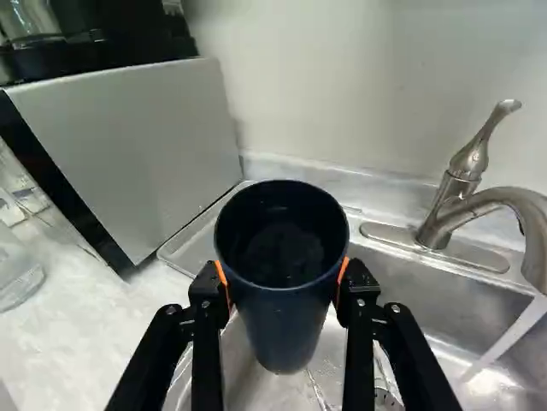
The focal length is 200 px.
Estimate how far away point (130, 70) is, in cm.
29.5
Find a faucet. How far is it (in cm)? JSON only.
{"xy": [456, 205], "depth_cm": 30.2}
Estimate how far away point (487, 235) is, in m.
0.417
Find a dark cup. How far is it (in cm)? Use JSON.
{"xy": [282, 231], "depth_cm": 17.5}
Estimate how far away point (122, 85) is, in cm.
29.0
